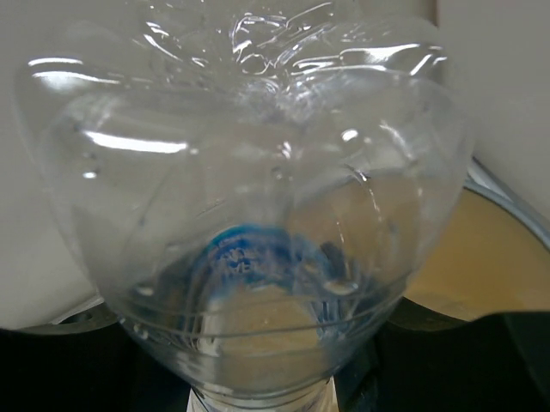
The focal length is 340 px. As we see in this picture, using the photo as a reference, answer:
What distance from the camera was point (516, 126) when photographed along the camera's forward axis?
0.407 metres

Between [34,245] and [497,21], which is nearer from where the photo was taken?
[497,21]

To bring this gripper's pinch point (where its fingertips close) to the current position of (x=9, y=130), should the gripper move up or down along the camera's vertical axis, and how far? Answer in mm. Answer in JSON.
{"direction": "up", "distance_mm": 131}

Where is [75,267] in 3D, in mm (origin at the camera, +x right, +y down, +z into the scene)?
(-435, 127, 726)

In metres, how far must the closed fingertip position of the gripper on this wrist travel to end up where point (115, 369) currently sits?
0.091

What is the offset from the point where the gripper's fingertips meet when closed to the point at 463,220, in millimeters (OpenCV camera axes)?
(143, -11, 100)

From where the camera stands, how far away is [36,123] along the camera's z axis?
0.452m

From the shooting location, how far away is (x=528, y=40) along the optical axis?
1.087 feet

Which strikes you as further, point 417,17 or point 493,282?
point 417,17

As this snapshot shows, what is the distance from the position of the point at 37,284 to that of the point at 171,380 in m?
0.829

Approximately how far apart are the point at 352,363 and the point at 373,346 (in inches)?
0.94

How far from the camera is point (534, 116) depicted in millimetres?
371

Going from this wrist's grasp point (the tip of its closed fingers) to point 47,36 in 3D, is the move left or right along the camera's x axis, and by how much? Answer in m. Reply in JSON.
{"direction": "left", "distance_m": 0.268}

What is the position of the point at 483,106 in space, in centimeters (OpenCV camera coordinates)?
(28.0, -13.9, 45.5)

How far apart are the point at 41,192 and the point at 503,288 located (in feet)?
2.162

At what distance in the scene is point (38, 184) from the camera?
55.6 cm

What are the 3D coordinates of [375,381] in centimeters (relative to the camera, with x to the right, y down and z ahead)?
(2.0, 3.5, 6.9)

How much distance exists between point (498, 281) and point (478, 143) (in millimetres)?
321

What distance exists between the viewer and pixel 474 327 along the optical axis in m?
0.040

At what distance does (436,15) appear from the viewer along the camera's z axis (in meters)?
0.474

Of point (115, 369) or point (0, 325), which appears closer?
point (115, 369)

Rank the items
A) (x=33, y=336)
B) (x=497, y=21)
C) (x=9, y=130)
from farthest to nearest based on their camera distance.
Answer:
(x=9, y=130), (x=497, y=21), (x=33, y=336)

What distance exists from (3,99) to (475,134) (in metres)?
0.664

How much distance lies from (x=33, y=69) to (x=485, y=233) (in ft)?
1.699

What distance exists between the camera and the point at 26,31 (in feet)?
1.301

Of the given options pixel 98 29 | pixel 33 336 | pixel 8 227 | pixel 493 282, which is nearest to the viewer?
pixel 33 336

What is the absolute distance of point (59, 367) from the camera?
1.95 inches
